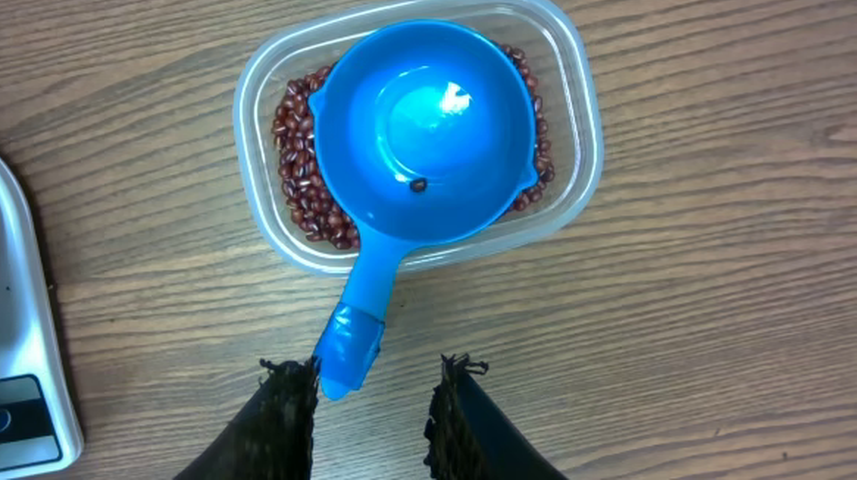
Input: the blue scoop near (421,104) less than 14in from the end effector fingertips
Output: Yes.
